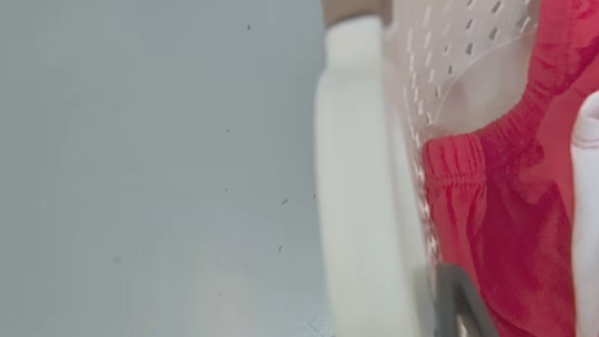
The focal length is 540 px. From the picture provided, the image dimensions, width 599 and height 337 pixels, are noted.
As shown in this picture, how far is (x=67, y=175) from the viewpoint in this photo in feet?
1.248

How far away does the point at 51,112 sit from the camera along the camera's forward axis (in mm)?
389

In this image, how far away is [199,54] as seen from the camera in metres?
0.379

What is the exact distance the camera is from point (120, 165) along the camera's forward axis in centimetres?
37.7

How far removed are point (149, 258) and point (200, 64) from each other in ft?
0.413

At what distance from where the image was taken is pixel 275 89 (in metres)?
0.370

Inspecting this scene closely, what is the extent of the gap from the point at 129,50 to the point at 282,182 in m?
0.127

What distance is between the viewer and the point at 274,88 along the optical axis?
14.57 inches

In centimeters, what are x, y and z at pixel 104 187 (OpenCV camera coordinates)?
(-11.9, 1.4, 37.4)

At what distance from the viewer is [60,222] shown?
375 millimetres

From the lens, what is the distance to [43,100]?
39.0 cm

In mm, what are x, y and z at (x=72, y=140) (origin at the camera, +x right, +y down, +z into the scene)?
(-139, -16, 384)

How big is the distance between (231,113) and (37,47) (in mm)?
127

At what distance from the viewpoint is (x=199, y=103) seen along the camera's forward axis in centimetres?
37.6

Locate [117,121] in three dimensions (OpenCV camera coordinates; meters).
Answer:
(-0.112, -0.028, 0.382)
